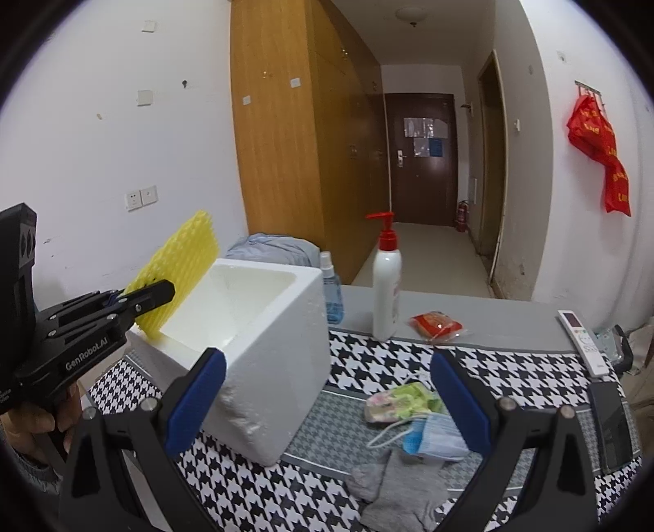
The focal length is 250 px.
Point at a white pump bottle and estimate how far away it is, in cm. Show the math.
Location: (386, 287)
Edge pixels: (372, 277), (401, 275)
Apparent size = sqrt((401 - 372)**2 + (277 - 275)**2) = 29 px
Physical size ~ 4.2 cm
Depth = focal length * physical size / apparent size = 250 * 4.2 / 29 = 36.2 cm
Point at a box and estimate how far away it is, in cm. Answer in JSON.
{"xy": [282, 368], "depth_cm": 21.0}
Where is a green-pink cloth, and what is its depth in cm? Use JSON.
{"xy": [403, 403], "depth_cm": 24.7}
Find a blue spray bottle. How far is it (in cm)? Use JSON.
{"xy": [332, 291], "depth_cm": 42.2}
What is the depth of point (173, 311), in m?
0.18
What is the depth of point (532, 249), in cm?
104.8
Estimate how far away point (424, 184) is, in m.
3.29
